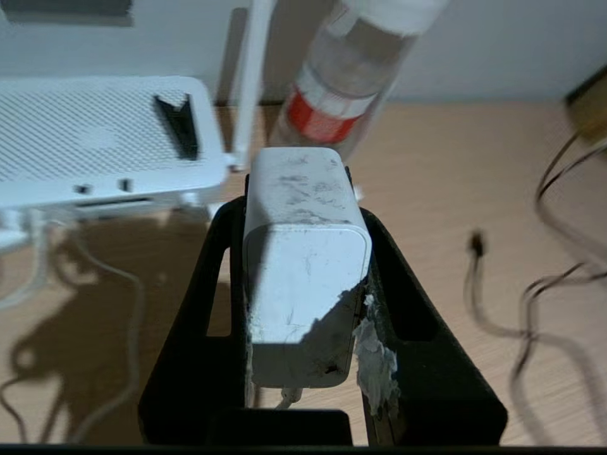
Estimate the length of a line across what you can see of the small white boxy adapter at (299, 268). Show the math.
Physical span ≈ 2.9 cm
Opposite edges: (244, 268), (368, 268)
Span in the image = 368 − 244 = 124 px
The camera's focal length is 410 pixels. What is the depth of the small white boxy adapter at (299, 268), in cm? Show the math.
Depth = focal length × physical span / span in the image = 410 × 2.9 / 124 = 9.6 cm
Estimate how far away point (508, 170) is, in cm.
47.4
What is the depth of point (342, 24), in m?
0.267
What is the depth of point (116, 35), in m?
0.316
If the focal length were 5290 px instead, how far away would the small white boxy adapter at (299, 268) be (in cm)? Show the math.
Depth = focal length × physical span / span in the image = 5290 × 2.9 / 124 = 123.7 cm
